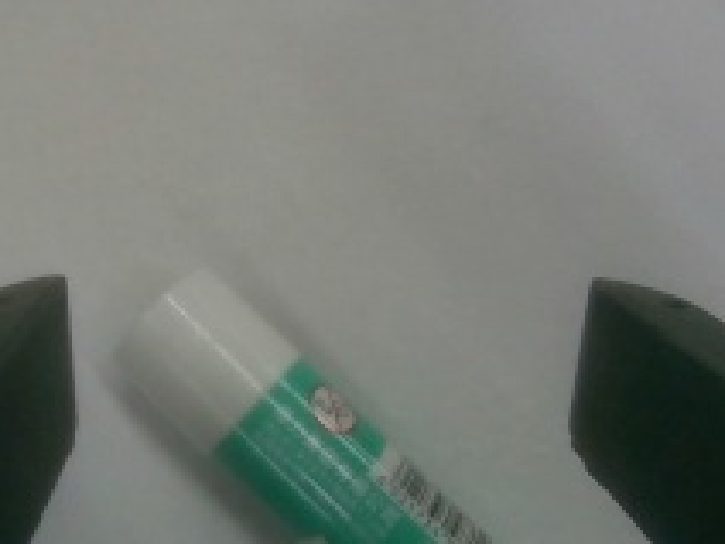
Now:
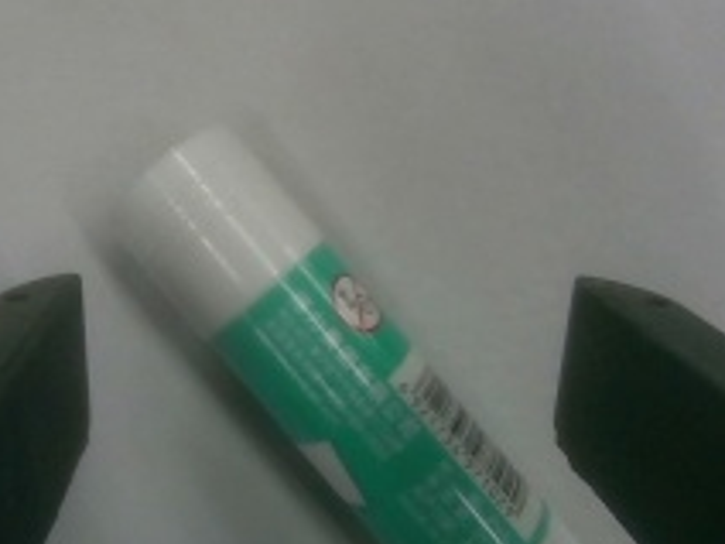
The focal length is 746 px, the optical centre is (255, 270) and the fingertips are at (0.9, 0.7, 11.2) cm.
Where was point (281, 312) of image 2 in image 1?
[268, 423]
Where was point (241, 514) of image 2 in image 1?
out of view
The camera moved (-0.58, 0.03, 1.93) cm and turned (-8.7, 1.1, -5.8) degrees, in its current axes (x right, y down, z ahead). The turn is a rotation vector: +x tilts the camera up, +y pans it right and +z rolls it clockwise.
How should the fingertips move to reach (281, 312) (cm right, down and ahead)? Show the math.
Match in image 1: (268, 423)
Lens distortion: small
With the camera's turn undone = (268, 423) rotated by (8.7, -1.1, 5.8) degrees = (244, 308)
Parallax in x = 244 - 281 = -37 px
Pixels from centre = 244 - 255 = -11 px
Depth = (focal length * move right - pixels from centre * move ahead) / parallax = (746 * (-0.58) - (-11) * 1.93) / (-37) = (-432.68 - (-21.23)) / (-37) = -411.45 / (-37) = 11.1 cm
Right of the camera = (x - centre x) * depth / focal length = (281 - 255) * 11.1 / 746 = 0.4 cm
Down from the camera = (y - centre y) * depth / focal length = (312 - 270) * 11.1 / 746 = 0.6 cm
Offset = (right, down, depth) - fingertips = (0.4, 0.6, 11.1) - (0.9, 0.7, 11.2) = (-0.5, -0.1, -0.1) cm
Would the fingertips close on that exact spot? yes
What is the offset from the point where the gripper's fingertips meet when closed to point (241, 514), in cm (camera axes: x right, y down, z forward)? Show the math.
Match in image 1: out of view, so can't triangulate
Depth by eye ~ 13.2 cm
Right of the camera = (x - centre x) * depth / focal length = (241 - 255) * 13.2 / 746 = -0.2 cm
Down from the camera = (y - centre y) * depth / focal length = (514 - 270) * 13.2 / 746 = 4.3 cm
Offset = (right, down, depth) - fingertips = (-0.2, 4.3, 13.2) - (0.9, 0.7, 11.2) = (-1.1, 3.6, 2.0) cm
Would the fingertips close on that exact spot? no
